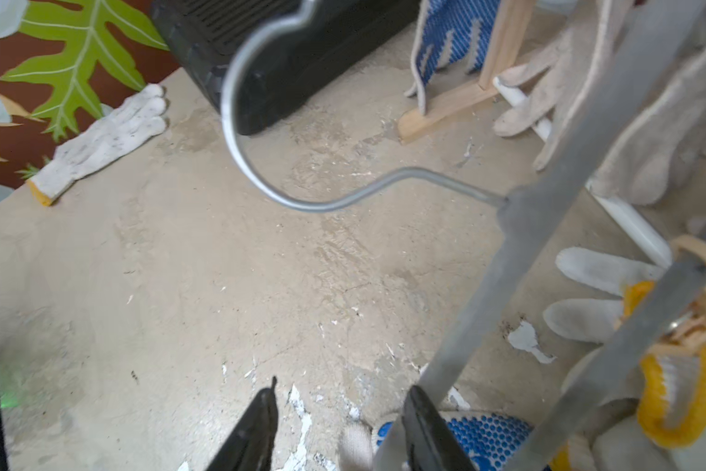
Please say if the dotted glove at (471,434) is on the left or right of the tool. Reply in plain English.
Pretty sure it's right.

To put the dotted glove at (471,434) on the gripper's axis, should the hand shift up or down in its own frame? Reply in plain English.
Move down.

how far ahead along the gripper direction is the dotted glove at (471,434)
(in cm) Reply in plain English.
It's 5.6 cm.

